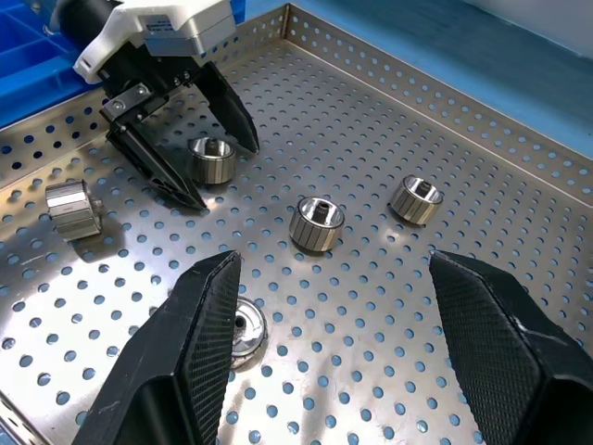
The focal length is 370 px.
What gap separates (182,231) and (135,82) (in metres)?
0.100

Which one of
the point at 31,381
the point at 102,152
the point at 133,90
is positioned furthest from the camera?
the point at 102,152

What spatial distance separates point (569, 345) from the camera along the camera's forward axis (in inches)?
2.38

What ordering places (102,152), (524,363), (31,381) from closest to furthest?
(524,363) < (31,381) < (102,152)

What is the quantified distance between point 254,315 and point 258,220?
0.078m

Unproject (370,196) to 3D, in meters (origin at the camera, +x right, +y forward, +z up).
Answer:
(0.066, 0.301, 0.020)

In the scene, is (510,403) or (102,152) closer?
(510,403)

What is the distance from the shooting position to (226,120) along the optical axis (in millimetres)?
296

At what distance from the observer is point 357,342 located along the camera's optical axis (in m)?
0.227

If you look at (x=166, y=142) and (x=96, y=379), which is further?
(x=166, y=142)

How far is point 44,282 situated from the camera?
21.1 centimetres

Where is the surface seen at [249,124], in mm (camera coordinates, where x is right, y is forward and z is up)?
(-33, 295, 78)

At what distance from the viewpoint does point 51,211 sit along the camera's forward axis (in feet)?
0.661

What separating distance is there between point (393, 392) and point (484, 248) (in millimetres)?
143

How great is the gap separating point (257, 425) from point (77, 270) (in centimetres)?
13.9

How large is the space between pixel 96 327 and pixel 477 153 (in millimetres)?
355

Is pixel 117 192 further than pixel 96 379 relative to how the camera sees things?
Yes

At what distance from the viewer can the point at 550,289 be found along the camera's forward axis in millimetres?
277

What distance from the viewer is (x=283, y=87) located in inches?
14.18

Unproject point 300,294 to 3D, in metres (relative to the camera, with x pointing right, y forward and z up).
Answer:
(0.007, 0.240, -0.049)

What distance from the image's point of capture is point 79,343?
0.641 ft

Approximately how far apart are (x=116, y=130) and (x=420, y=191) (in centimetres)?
22.1

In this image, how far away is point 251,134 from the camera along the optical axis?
298mm
